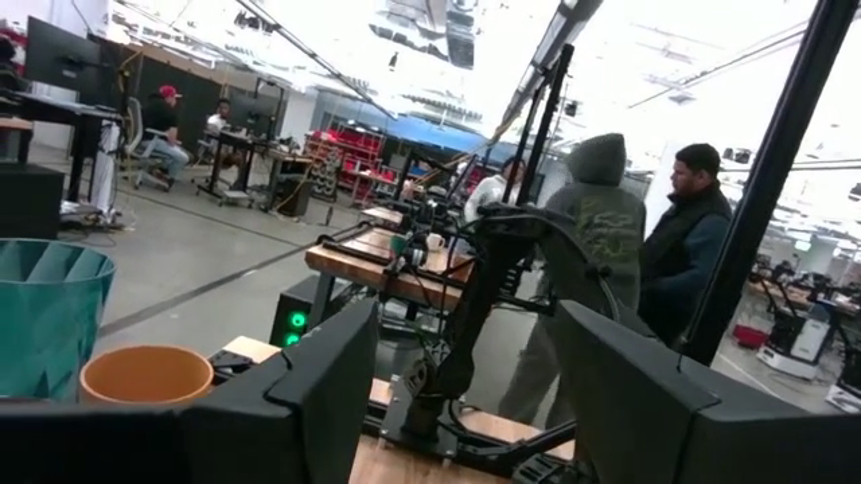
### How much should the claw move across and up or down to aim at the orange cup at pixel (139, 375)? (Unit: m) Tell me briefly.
About 0.231 meters to the left and 0.147 meters down.

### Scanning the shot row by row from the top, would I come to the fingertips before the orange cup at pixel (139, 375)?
Yes.

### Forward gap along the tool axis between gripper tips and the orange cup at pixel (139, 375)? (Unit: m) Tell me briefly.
0.173 meters more.

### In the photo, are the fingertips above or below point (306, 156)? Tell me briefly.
In the photo, the fingertips are below point (306, 156).

